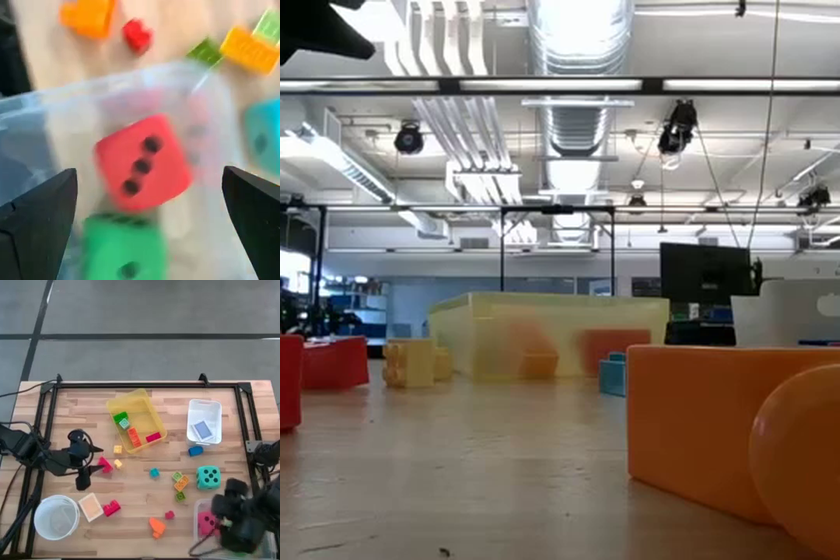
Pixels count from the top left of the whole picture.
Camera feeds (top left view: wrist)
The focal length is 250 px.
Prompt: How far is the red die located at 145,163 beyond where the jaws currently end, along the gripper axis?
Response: about 116 mm

